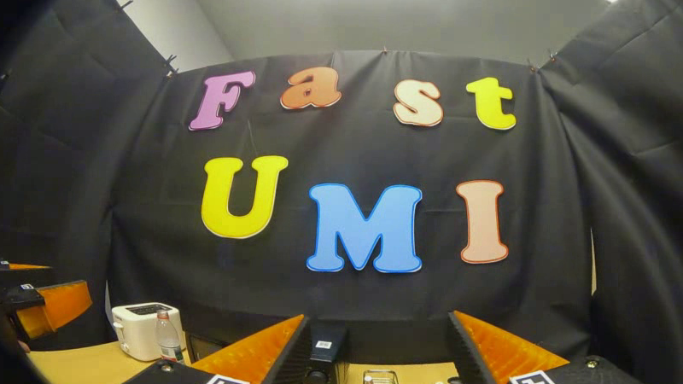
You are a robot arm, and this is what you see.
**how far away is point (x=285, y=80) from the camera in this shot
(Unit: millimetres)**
1099

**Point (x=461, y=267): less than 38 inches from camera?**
yes

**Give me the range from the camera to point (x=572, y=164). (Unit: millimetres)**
748

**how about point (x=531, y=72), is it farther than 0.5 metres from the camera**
yes

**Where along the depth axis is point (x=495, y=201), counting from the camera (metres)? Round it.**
0.78

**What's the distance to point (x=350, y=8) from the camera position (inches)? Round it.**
69

